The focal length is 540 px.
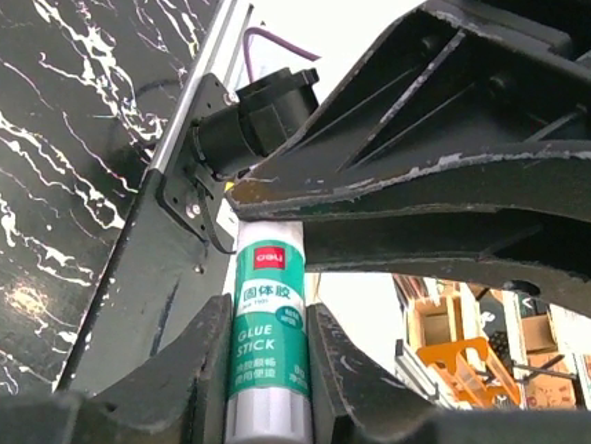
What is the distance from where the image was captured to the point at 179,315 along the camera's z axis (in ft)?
1.480

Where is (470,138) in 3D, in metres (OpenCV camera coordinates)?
(0.044, -0.021, 0.138)

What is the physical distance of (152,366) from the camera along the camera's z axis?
0.092 m

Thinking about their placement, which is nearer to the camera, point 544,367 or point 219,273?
point 219,273

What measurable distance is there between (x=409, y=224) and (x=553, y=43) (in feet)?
0.189

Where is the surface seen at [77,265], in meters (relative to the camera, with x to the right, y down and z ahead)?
(-0.156, 0.031, 0.379)

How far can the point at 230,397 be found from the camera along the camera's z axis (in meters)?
0.111

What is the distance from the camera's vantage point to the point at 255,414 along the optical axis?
106 millimetres

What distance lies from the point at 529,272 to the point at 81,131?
1.219ft

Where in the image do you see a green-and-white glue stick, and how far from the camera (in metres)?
(266, 360), 0.116 metres

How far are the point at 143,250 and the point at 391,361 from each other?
48.5cm

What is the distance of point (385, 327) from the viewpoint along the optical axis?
2.655 feet

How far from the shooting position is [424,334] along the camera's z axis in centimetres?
286.7

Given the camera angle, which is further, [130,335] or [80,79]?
[80,79]

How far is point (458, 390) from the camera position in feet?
8.017

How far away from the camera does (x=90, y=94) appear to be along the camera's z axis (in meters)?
0.439

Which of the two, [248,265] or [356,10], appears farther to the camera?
[356,10]

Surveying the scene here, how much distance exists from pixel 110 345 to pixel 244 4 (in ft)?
1.745
